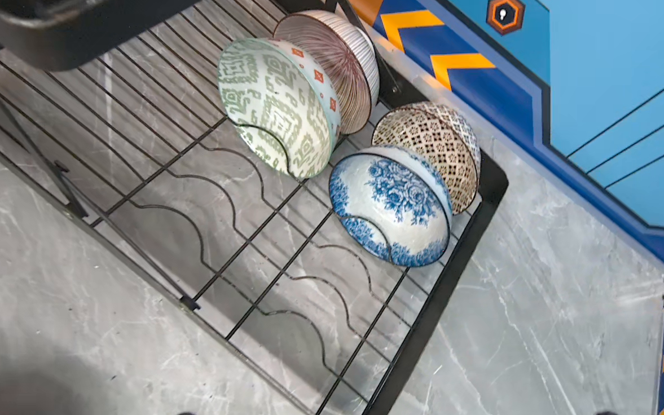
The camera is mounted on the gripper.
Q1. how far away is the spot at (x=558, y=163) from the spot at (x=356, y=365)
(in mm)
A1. 396 millimeters

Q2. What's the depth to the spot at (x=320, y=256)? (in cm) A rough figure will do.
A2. 37 centimeters

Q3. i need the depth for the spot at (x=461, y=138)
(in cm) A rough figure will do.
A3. 31 centimeters

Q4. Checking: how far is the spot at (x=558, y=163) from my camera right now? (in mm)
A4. 505 millimeters

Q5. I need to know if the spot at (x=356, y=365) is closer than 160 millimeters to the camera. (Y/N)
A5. N

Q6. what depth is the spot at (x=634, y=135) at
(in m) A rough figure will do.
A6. 0.41 meters

